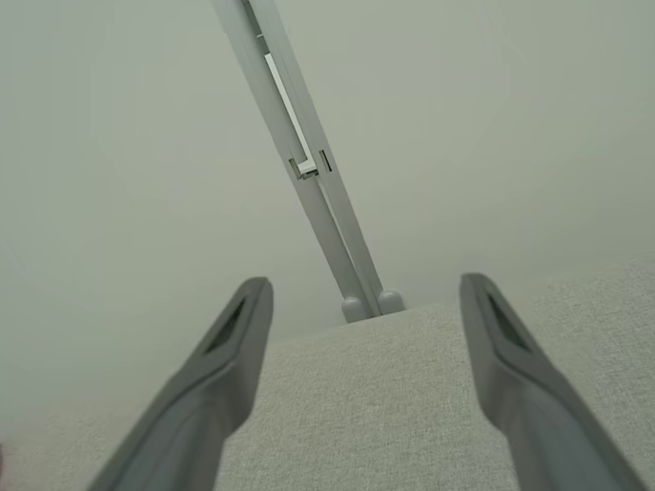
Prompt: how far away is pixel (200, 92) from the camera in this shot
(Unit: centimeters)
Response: 73.0 cm.

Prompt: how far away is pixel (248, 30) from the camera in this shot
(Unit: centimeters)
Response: 68.0 cm.

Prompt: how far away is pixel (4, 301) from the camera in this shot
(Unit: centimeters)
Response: 96.3 cm.

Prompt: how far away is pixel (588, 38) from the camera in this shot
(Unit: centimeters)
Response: 60.1 cm.

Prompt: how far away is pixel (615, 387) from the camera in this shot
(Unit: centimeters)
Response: 28.8 cm.

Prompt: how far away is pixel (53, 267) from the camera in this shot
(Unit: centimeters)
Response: 90.8 cm.

